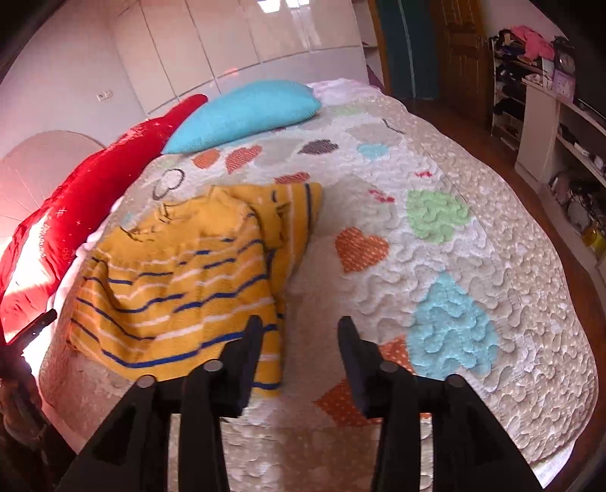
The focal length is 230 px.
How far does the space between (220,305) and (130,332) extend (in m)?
0.140

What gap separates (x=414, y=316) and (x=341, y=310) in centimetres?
6.3

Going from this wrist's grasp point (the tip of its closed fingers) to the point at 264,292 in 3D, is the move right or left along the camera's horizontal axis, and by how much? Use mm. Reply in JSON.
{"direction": "left", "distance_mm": 28}

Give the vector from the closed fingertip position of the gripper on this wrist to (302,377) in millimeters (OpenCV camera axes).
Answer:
(1, 53, 34)

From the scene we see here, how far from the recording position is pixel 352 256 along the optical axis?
0.225 meters

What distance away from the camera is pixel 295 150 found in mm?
412

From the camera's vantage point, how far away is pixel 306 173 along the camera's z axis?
1.147ft

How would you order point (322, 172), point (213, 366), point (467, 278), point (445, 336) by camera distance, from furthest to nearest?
point (322, 172) → point (467, 278) → point (445, 336) → point (213, 366)

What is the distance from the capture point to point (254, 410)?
6.01 inches

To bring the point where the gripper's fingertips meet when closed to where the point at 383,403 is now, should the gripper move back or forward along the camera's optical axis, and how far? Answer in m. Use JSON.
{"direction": "back", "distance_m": 0.068}

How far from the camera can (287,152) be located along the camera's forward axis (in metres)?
0.414

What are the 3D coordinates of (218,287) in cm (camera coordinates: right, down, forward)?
(-7.1, 2.3, 19.6)

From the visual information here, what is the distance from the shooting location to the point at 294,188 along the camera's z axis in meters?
0.272

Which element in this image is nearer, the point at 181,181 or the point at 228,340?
the point at 228,340

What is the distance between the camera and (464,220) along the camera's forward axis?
0.209 metres

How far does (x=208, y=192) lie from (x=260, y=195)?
0.105 m

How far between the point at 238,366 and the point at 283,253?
16.1cm

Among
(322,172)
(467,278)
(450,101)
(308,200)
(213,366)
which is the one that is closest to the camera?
(213,366)

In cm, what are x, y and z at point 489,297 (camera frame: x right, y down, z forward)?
(17.2, 3.3, 15.5)

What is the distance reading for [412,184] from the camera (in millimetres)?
267

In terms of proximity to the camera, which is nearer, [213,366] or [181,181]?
[213,366]

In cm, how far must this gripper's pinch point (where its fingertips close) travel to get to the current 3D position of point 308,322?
6.7

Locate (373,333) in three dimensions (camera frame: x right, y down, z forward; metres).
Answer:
(0.059, 0.058, 0.171)

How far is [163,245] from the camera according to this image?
0.274 meters

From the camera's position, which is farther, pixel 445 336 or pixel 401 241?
pixel 401 241

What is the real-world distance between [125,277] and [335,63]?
2.068 metres

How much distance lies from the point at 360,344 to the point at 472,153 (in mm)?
1829
